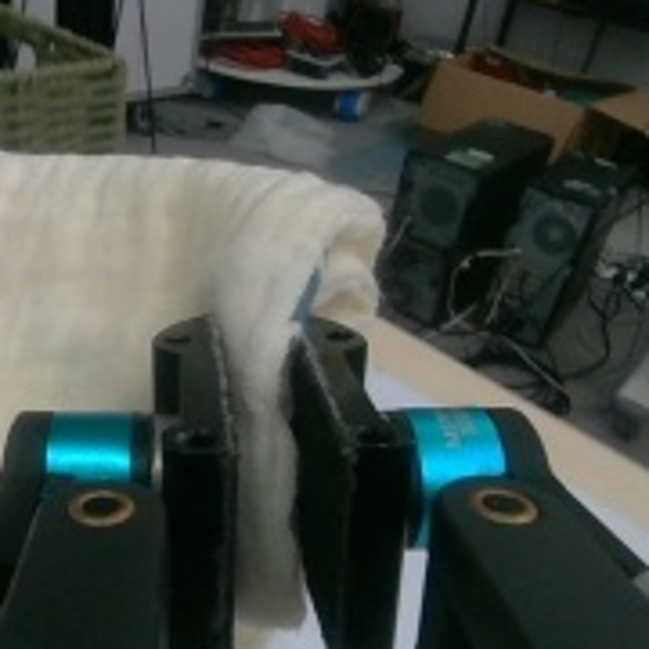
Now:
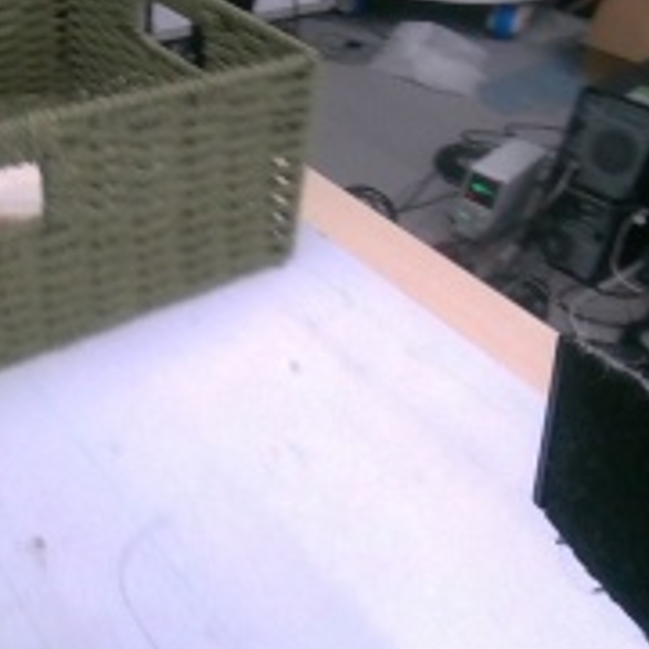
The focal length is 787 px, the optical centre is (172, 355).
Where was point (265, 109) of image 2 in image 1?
[79, 103]
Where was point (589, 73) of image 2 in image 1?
[416, 143]
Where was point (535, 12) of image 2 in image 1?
[374, 98]
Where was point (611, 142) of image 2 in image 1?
[435, 197]
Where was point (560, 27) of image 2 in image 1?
[397, 111]
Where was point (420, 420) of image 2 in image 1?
hidden
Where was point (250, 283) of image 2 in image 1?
hidden
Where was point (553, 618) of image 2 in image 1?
hidden
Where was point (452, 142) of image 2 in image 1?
hidden
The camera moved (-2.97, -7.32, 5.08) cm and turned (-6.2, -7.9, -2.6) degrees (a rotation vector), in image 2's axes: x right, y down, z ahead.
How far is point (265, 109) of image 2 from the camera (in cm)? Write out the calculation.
Same point in image 1: (79, 103)
Lens distortion: small
Without the rotation = (79, 103) rotated by (6.2, 7.9, 2.6) degrees = (200, 5)
Shift in y = 5 - 109 = -104 px
Pixels from centre = 5 - 355 = -350 px
Depth = (focal length * move down - pixels from centre * move ahead) / shift = (787 * (-7.32) - (-350) * 5.08) / (-104) = (-5760.84 - (-1778)) / (-104) = -3982.84 / (-104) = 38.3 cm
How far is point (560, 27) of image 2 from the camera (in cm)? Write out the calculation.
Same point in image 1: (397, 111)
Lens distortion: small
Without the rotation = (397, 111) rotated by (6.2, 7.9, 2.6) degrees = (547, 12)
Shift in y = 12 - 27 = -15 px
Pixels from centre = 12 - 355 = -343 px
Depth = (focal length * move down - pixels from centre * move ahead) / shift = (787 * (-7.32) - (-343) * 5.08) / (-15) = (-5760.84 - (-1742.44)) / (-15) = -4018.4 / (-15) = 267.9 cm
